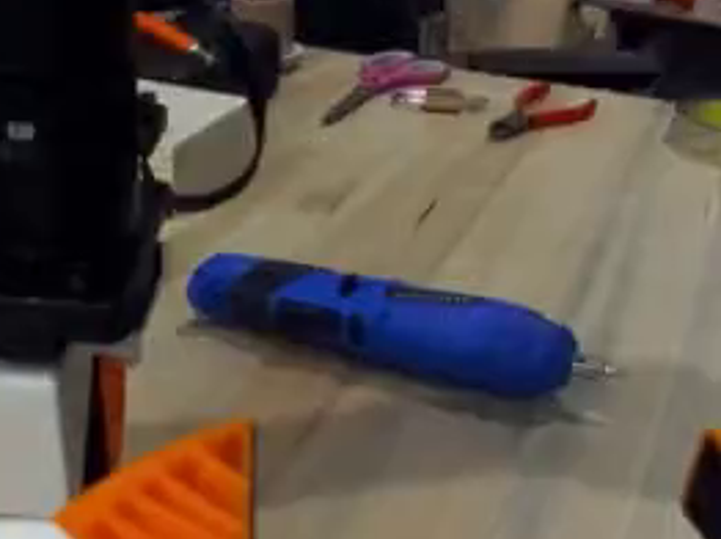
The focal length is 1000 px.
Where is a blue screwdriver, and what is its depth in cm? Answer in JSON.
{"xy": [466, 342], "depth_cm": 48.4}
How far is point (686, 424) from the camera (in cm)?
48.7
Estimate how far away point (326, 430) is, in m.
0.480
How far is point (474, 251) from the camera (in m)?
0.639
